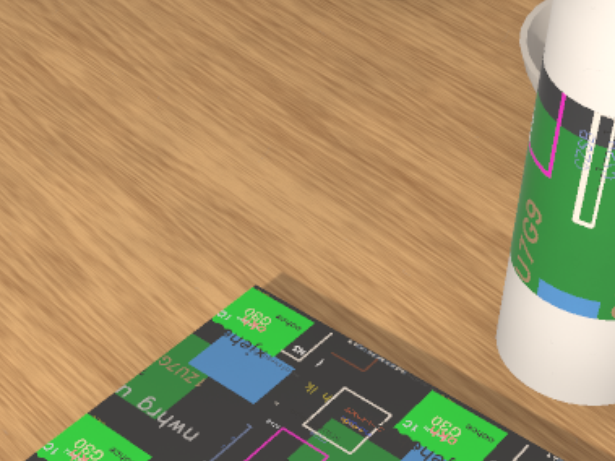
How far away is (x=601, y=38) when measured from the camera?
0.351m

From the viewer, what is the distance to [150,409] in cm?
41.1

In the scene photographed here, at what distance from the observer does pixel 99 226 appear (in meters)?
0.501

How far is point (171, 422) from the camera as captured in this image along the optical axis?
0.406 metres
